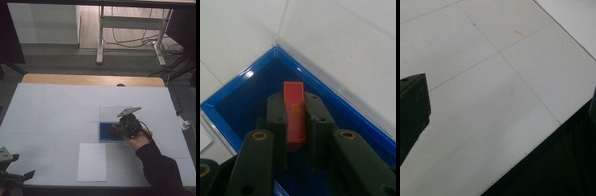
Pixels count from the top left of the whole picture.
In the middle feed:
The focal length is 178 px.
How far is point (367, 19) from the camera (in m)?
0.18
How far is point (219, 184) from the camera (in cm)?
6.0
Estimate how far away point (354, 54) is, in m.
0.17
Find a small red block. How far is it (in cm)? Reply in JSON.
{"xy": [294, 112], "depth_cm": 9.4}
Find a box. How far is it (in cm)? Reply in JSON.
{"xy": [243, 101], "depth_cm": 13.6}
